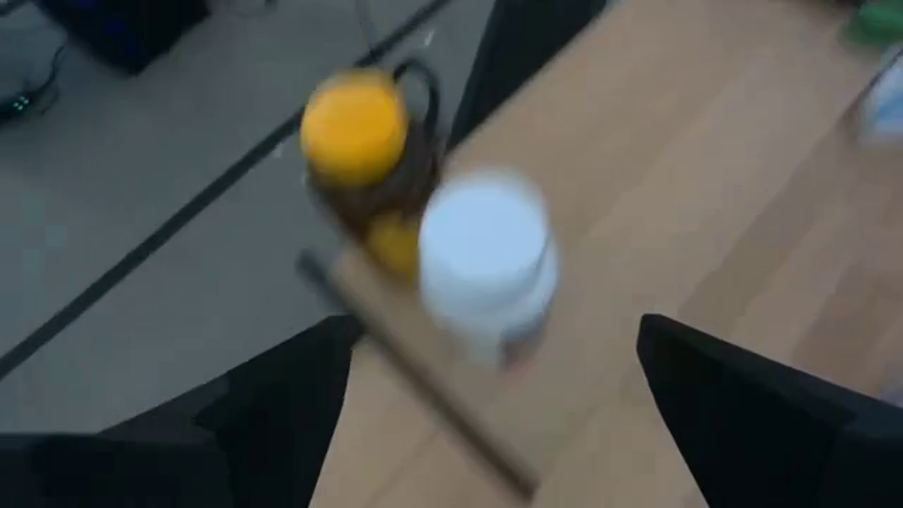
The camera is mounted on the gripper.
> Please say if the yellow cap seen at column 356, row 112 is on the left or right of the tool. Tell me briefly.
Left!
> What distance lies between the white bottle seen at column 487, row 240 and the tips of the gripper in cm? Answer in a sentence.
Distance is 7.7 cm.
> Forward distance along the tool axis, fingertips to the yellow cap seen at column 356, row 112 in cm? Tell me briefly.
Looks like 12.0 cm.
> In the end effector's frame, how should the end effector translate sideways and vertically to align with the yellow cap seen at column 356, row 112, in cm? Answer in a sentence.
Shift 5.5 cm to the left and 4.7 cm up.
